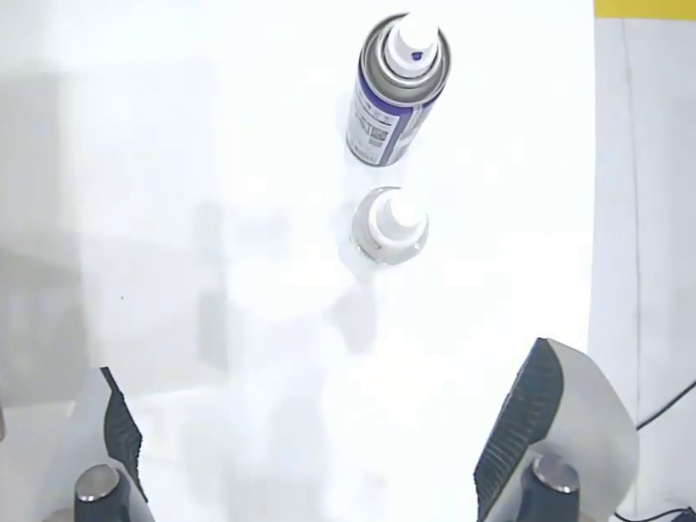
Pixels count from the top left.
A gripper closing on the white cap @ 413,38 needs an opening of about 2.3 centimetres.
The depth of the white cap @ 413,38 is 17.1 centimetres.
